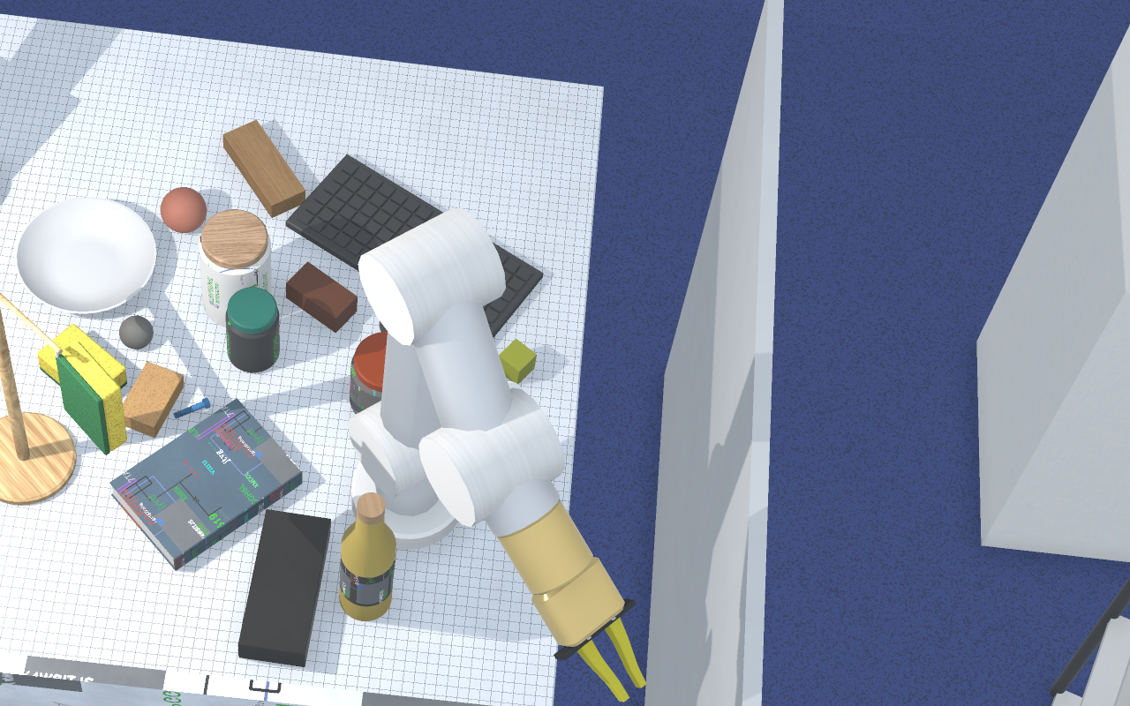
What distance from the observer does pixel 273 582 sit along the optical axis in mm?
2615

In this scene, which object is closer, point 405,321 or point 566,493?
point 405,321

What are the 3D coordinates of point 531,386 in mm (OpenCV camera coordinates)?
(-41, 40, 2824)

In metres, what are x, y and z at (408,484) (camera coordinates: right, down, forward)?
(-0.172, 0.145, 2.557)

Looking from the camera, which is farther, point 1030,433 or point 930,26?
point 930,26

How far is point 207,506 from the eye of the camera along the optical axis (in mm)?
2662

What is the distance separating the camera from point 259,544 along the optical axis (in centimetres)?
263.8

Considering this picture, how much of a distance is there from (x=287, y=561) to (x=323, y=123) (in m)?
0.644

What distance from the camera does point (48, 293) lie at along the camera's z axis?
9.214 feet

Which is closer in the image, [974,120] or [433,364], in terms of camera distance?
[433,364]

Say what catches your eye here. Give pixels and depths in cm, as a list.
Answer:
- ball [183, 210]: 284.3 cm
- block [264, 168]: 291.5 cm

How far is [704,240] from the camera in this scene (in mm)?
3328

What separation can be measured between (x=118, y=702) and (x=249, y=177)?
88.0cm

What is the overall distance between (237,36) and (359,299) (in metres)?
1.243

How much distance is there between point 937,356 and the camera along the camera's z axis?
148.66 inches

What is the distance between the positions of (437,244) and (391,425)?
31.9cm

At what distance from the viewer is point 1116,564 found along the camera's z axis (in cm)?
361.1

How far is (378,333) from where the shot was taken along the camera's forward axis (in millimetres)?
2726
